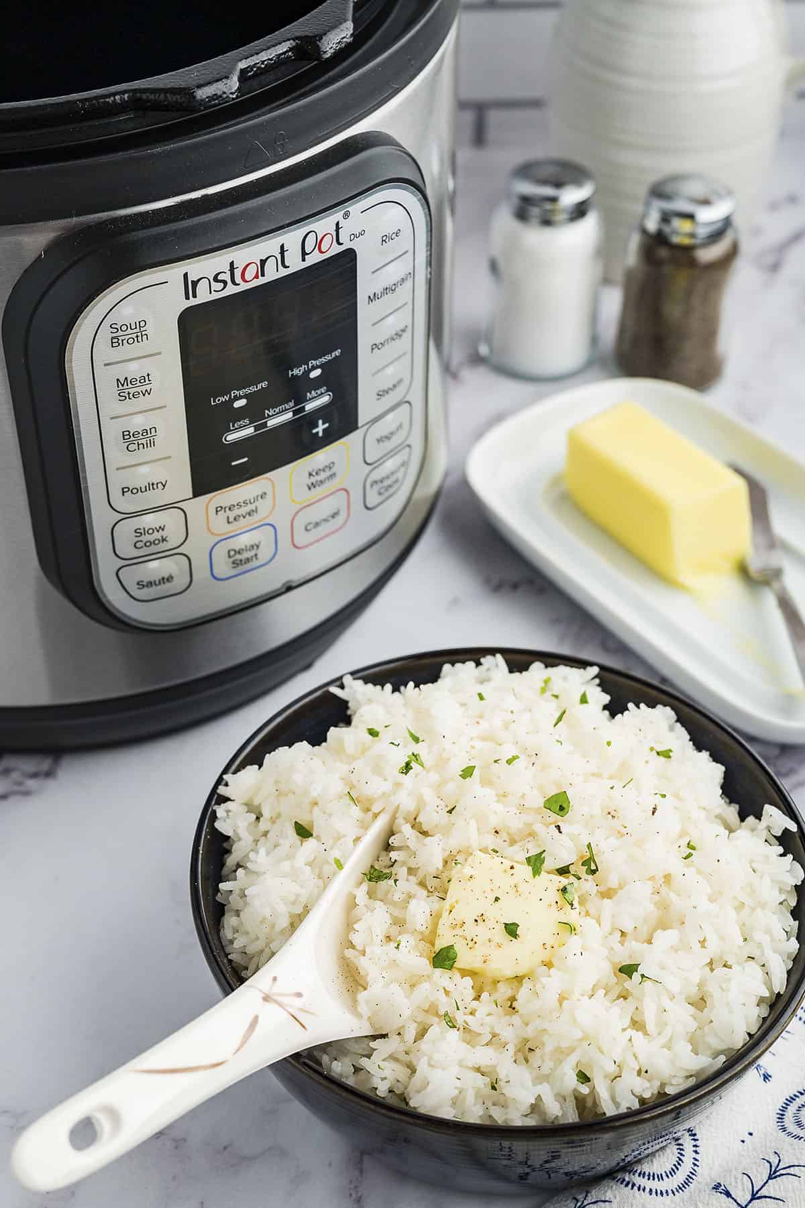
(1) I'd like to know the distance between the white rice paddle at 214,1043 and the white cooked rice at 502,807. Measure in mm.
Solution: 127 millimetres
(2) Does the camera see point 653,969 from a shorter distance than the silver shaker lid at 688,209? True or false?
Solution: true
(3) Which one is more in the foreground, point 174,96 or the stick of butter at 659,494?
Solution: point 174,96
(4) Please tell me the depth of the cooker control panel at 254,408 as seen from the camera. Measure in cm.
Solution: 66.0 centimetres
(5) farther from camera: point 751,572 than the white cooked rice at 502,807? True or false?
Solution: true
